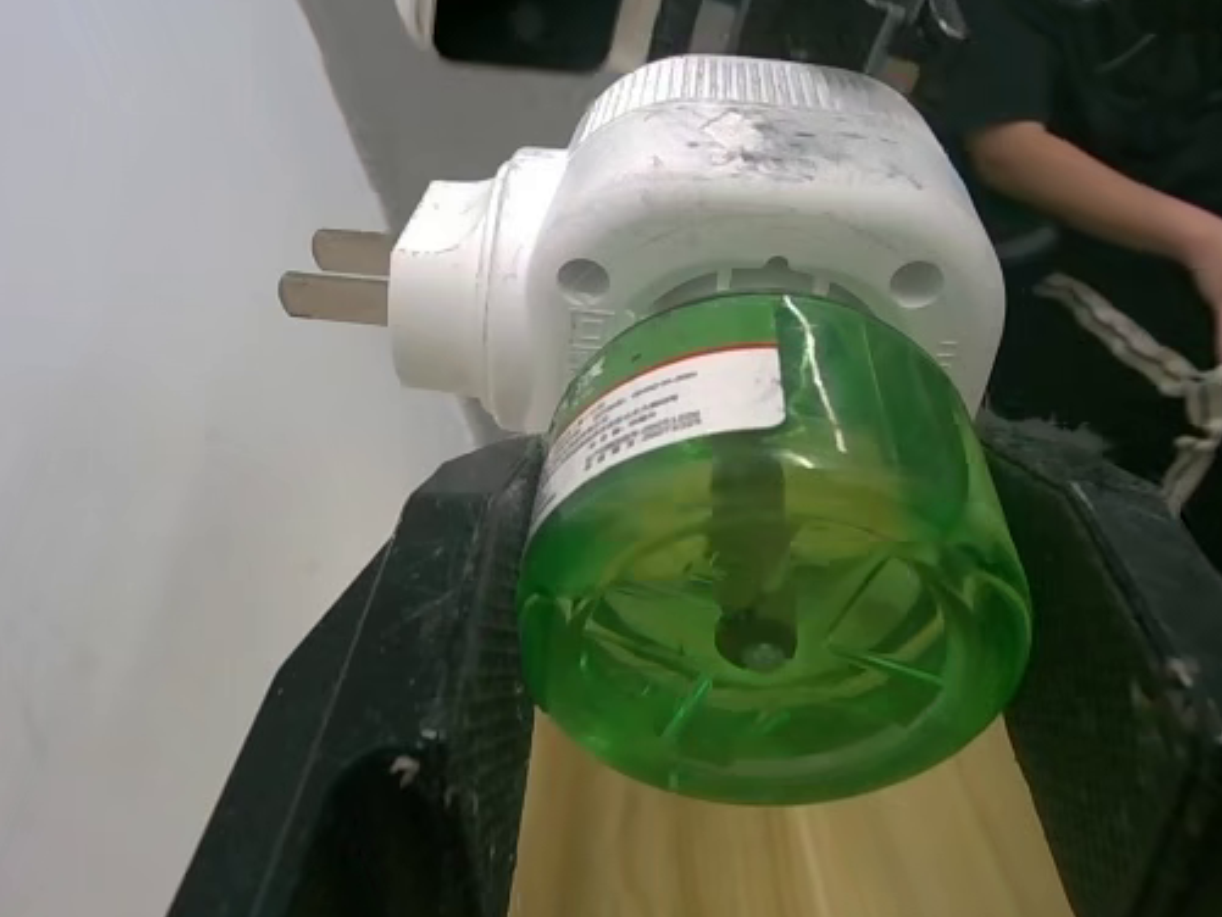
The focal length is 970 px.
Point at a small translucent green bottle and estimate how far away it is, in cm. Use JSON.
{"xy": [774, 598], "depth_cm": 7.6}
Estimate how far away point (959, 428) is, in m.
0.080
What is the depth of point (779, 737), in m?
0.084
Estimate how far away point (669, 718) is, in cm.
8.2
